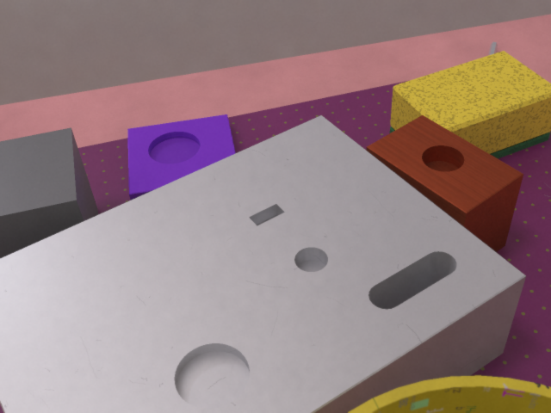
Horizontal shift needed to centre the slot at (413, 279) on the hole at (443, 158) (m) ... 0.088
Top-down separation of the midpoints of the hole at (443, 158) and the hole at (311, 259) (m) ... 0.099
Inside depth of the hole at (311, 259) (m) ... 0.008
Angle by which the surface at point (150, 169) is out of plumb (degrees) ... 90
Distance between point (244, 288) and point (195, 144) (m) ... 0.180
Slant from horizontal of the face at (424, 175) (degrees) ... 0
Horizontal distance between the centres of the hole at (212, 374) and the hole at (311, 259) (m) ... 0.069
